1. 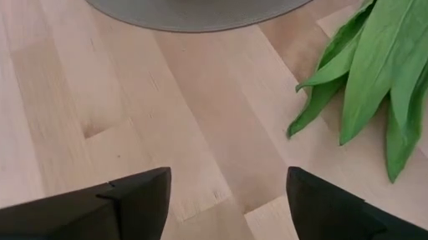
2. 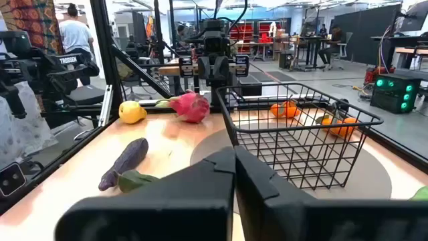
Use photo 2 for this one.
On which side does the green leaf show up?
left
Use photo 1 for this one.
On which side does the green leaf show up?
right
